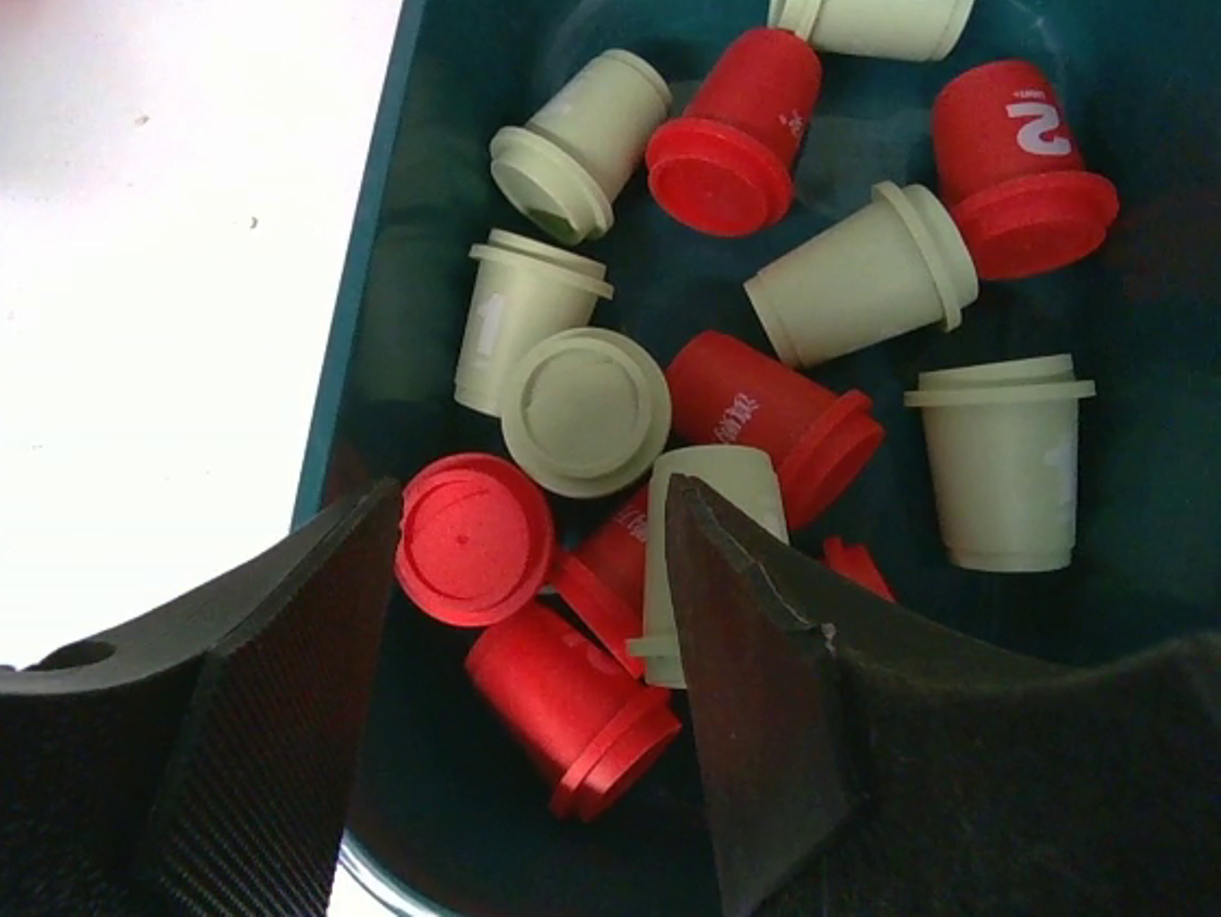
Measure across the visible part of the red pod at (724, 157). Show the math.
Real size ≈ 4.9 cm
Opposite edges: (706, 230), (756, 30)
Size in pixels = √((756 - 706)² + (230 - 30)²) = 206 px
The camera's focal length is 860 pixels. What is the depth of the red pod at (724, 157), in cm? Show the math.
Distance from the camera = focal length × real size / size in pixels = 860 × 4.9 / 206 = 20.5 cm
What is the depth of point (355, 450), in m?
0.18
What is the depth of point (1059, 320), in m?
0.20
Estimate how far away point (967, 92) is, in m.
0.19
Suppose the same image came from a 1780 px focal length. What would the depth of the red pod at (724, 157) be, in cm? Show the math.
Distance from the camera = focal length × real size / size in pixels = 1780 × 4.9 / 206 = 42.3 cm
